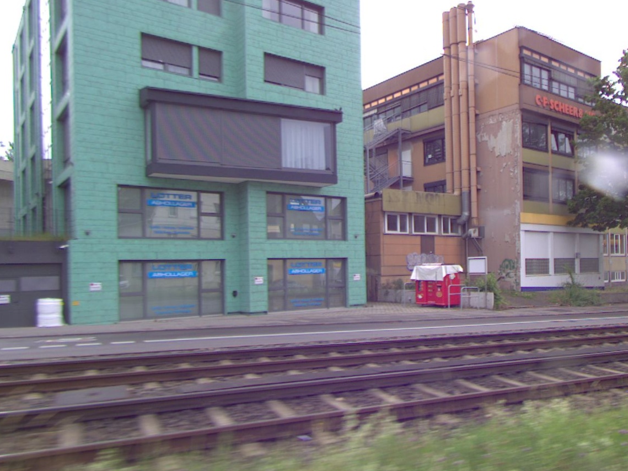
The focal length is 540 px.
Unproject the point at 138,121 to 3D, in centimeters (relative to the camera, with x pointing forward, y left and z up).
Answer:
(2387, 708, 447)

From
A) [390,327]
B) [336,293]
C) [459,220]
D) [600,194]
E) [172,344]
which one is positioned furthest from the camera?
[459,220]

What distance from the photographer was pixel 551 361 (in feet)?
26.6

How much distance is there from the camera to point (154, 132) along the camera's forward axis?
22977 mm

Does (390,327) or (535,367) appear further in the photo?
(390,327)

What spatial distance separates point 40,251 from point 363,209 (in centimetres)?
1697

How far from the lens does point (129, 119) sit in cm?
2366

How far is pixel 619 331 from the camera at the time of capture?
11.3 meters

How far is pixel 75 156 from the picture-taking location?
22.6 m

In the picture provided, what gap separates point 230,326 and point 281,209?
1082 cm

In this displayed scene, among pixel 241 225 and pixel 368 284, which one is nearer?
pixel 241 225

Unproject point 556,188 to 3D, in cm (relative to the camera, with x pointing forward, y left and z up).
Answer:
(3476, -1627, 308)

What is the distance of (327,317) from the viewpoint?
61.8 feet

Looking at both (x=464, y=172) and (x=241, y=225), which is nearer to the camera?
(x=241, y=225)

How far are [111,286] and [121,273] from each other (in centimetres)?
90

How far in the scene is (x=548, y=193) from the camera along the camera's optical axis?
33844mm

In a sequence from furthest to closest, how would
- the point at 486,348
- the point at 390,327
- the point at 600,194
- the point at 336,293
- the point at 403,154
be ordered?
the point at 403,154 → the point at 600,194 → the point at 336,293 → the point at 390,327 → the point at 486,348

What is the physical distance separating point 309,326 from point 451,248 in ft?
70.9

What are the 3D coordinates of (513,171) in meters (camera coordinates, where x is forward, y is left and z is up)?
(32.22, -12.23, 3.81)

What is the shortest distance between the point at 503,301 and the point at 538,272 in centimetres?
1006

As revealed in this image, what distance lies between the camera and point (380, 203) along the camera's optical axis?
31.5m

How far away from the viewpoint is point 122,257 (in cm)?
2365

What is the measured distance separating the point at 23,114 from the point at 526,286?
31849 mm
